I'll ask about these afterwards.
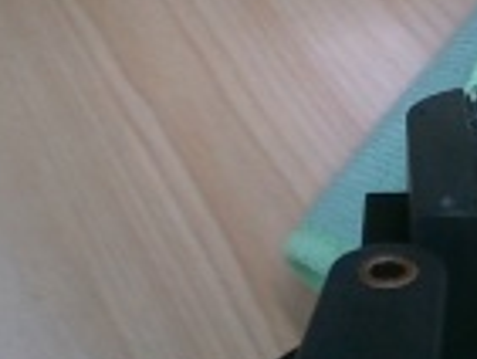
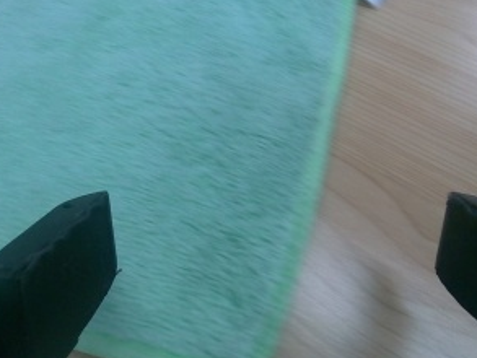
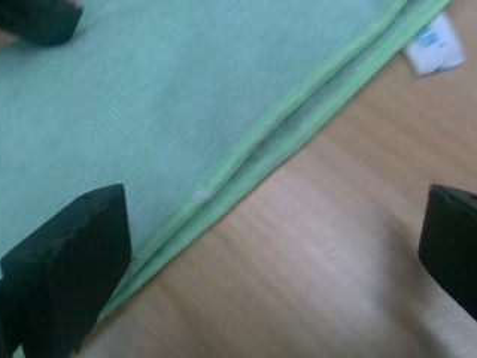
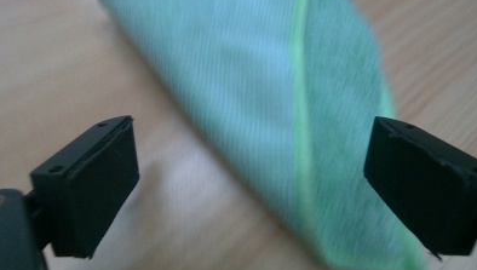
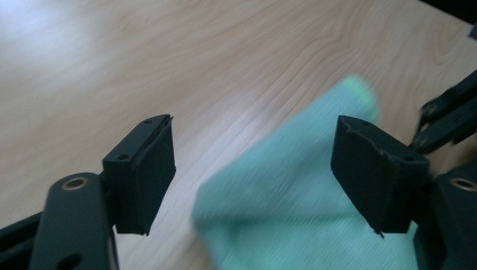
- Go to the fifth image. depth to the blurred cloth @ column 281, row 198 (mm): 175
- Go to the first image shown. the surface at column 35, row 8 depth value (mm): 215
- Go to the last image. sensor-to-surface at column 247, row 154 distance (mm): 192
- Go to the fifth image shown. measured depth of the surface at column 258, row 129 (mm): 211
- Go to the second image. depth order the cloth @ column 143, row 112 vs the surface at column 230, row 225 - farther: cloth @ column 143, row 112
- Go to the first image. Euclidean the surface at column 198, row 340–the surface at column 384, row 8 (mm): 95
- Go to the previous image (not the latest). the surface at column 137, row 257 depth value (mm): 104
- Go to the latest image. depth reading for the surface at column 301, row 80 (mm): 248
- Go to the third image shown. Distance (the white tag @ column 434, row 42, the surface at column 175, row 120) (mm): 113
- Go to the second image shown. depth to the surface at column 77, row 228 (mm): 73
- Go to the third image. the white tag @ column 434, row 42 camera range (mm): 134
